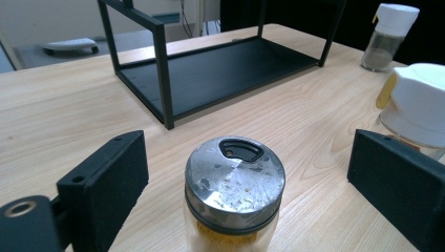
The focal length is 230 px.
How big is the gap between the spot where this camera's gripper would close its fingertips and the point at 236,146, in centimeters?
4.2

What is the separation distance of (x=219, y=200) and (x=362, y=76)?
20.27 inches

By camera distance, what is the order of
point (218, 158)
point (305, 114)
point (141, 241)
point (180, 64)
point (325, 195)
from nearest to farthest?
point (218, 158)
point (141, 241)
point (325, 195)
point (305, 114)
point (180, 64)

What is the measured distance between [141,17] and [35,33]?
55.97 inches

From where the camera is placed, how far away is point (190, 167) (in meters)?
0.139

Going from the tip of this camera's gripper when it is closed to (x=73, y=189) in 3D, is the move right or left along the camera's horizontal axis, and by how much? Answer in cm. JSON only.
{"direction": "left", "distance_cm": 4.9}

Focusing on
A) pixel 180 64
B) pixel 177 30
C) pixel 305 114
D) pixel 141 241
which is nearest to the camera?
pixel 141 241

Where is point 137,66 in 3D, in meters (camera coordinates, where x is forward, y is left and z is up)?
(0.464, 0.171, 0.121)

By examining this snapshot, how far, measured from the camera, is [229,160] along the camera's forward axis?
0.142 meters

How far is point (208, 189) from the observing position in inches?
4.93

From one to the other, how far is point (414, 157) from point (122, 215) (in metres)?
0.097

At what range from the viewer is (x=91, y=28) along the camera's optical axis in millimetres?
1424

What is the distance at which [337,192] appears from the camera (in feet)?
0.856

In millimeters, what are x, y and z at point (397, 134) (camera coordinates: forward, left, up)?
(217, -169, -8)

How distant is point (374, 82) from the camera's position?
19.11 inches

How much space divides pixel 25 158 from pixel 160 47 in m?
0.217

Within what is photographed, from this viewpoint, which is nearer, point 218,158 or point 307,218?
point 218,158

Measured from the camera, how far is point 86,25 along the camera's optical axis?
1.396 meters

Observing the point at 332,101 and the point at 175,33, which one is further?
the point at 175,33

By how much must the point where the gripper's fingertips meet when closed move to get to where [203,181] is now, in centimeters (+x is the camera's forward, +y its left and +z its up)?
(1.7, 2.1, -2.5)

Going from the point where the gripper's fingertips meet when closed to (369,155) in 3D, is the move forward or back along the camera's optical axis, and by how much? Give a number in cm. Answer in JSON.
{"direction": "back", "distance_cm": 2.6}

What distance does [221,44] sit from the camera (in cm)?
56.6

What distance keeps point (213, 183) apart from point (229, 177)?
0.41 inches

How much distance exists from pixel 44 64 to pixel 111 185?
7.342ft

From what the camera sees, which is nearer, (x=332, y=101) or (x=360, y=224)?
(x=360, y=224)

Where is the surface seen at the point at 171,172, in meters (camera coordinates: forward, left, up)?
(0.275, 0.060, -0.057)

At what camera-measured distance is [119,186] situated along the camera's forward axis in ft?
0.243
